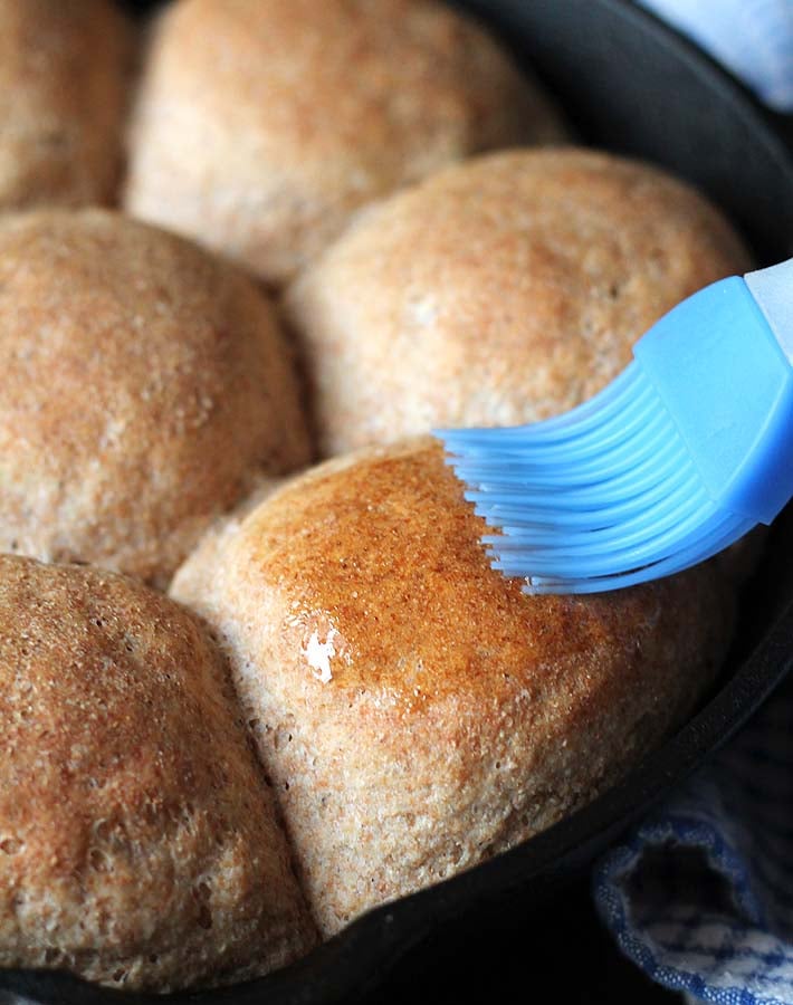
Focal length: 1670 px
Operator: Hey, how wide's the spelt dinner roll seen at (431, 675)?
Robot: 7.3 cm
